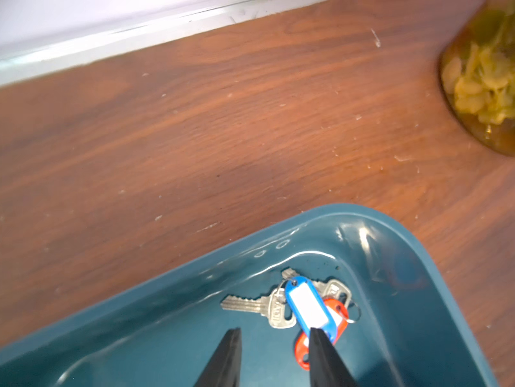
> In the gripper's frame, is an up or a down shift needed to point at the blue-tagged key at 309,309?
down
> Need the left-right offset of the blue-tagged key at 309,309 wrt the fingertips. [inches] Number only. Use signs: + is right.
+1.0
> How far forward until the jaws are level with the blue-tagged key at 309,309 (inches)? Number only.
1.6
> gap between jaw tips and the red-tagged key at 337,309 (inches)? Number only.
3.0
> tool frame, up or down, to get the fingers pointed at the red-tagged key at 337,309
down
